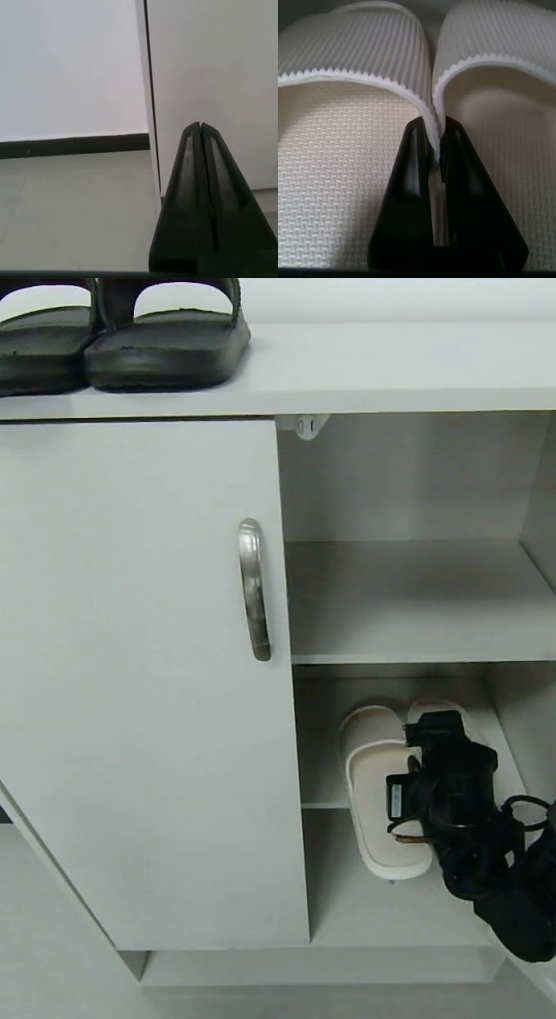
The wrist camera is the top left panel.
how far behind pixel (248, 85), depth-wise, is the floor at pixel (50, 208)? I need it in centimetres. -> Approximately 40.5 cm.
Is pixel (30, 28) nearer to the camera than pixel (86, 101), or the other way round? -> Pixel (30, 28).
Find which of pixel (277, 224) and pixel (267, 22) lies farther from the camera. -> Pixel (277, 224).
Quick one: depth of pixel (130, 215)? I need it in centimetres. -> Approximately 72.6 cm.
Please report the distance between the lens and pixel (111, 37). I need it in centimetres. -> Approximately 61.2 cm.
